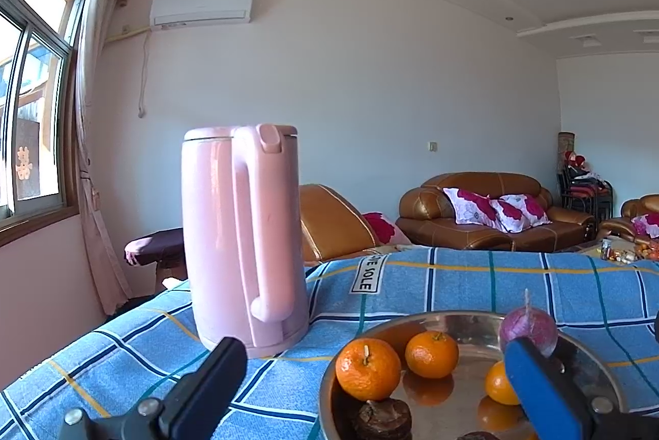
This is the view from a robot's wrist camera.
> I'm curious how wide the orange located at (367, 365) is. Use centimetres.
about 4.5 centimetres
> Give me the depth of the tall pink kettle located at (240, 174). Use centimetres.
about 23.2 centimetres
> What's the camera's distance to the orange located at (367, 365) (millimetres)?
about 200 millimetres
